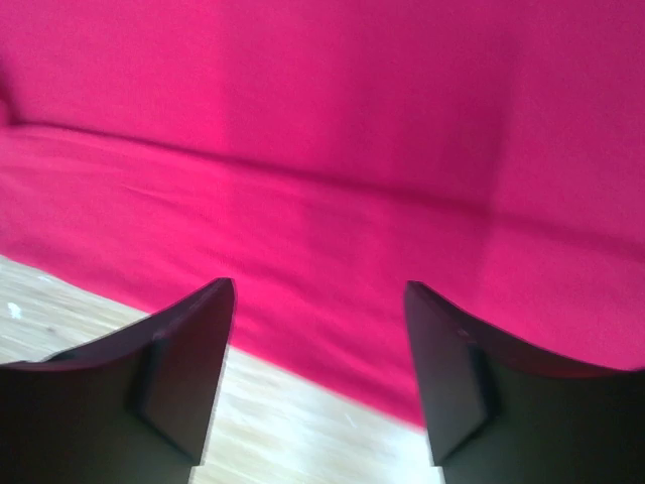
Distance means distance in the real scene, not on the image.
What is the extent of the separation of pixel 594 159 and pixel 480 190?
0.135ft

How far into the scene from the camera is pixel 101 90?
0.23 m

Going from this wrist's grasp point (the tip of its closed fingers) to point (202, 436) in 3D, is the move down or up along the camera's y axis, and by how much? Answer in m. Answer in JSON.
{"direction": "down", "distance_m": 0.038}

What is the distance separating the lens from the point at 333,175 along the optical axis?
0.19m

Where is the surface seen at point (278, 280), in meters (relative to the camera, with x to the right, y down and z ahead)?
(-0.025, 0.022, 0.221)

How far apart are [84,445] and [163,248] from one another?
198mm

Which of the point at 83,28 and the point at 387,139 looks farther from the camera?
the point at 83,28

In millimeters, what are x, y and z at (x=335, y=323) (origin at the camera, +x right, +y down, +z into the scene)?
(6, 45, 216)

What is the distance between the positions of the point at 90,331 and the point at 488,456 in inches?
12.95

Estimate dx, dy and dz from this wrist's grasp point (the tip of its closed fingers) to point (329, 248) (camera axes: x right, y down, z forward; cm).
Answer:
(0.5, -1.4, 5.3)

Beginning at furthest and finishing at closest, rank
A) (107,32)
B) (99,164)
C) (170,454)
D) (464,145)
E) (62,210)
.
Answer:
(62,210) → (99,164) → (107,32) → (464,145) → (170,454)

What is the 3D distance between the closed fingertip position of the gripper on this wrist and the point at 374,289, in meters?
0.06

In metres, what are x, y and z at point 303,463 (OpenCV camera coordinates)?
(-0.014, 0.152, 0.268)

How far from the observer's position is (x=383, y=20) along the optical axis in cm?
15.8

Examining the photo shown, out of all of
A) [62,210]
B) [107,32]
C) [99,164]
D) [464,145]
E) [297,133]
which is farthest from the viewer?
[62,210]

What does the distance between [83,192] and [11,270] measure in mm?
141

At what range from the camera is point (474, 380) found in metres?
0.08

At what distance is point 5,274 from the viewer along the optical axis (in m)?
0.34

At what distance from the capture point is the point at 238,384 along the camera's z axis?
26.7cm

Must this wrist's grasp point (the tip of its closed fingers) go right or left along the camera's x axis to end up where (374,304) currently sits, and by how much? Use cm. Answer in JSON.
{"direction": "right", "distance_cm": 2.9}

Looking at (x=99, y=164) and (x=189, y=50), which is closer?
(x=189, y=50)

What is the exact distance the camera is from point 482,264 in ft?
0.57

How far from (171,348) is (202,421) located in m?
0.04

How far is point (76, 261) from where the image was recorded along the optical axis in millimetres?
287

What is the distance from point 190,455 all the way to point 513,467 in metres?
0.08

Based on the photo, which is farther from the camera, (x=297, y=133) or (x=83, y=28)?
(x=83, y=28)

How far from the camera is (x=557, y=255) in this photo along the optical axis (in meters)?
0.16
